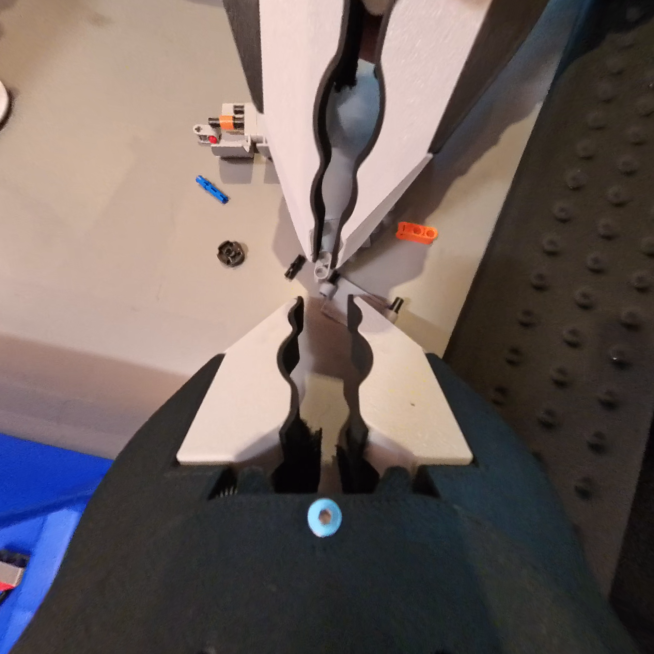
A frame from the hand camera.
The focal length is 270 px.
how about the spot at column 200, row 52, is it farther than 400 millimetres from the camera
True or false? False.
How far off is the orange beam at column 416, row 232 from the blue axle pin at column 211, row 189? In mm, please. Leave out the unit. 133
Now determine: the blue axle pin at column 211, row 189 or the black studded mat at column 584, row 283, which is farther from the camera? blue axle pin
